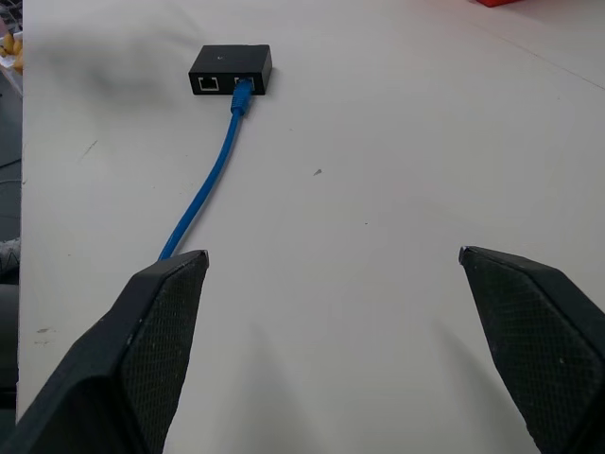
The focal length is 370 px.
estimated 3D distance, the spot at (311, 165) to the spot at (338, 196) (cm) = 3.0
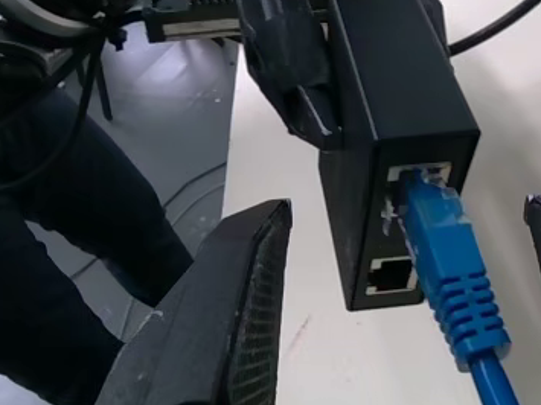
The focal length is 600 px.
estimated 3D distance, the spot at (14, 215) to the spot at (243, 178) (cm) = 46.8
